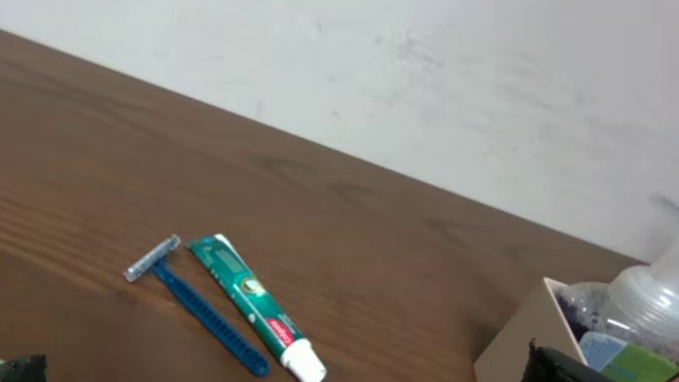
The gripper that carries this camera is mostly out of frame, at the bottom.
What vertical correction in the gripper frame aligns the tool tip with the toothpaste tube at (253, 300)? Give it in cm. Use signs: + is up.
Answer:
-13.3
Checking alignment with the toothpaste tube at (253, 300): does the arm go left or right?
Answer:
left
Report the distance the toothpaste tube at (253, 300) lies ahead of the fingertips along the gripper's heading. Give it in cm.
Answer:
19.8
